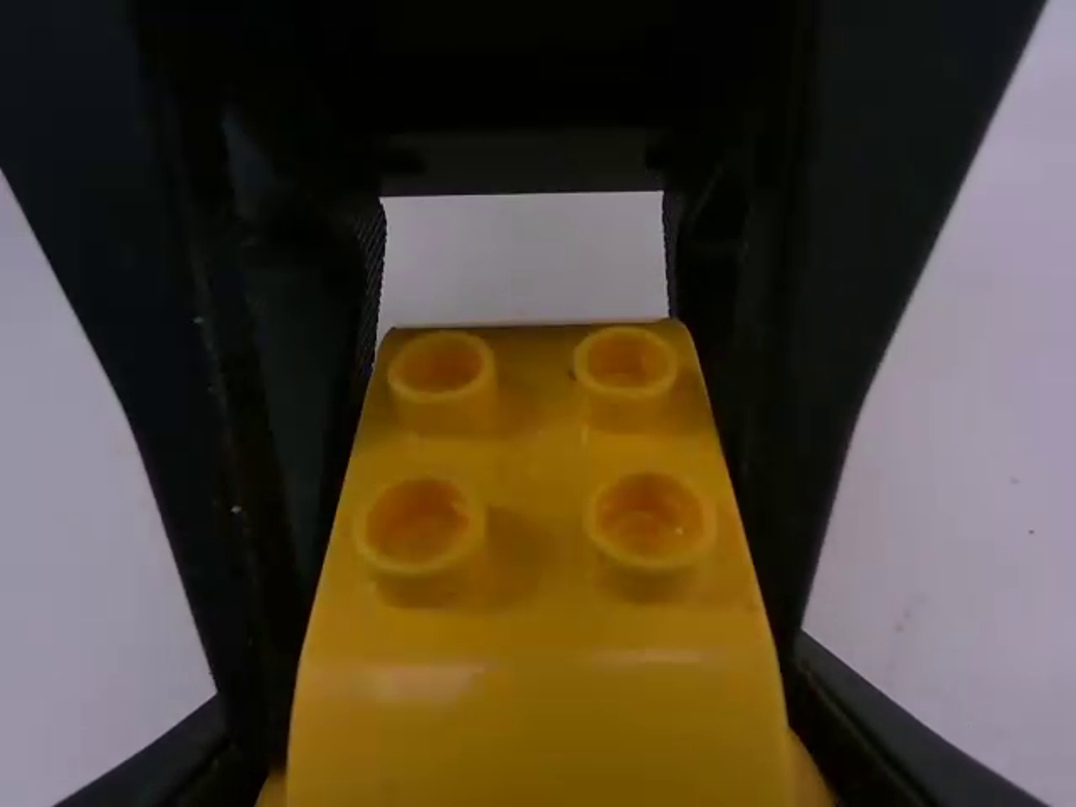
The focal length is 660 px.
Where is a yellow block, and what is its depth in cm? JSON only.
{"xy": [540, 634], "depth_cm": 5.0}
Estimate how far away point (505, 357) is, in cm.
7.2
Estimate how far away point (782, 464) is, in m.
0.06
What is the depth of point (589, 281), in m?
0.17
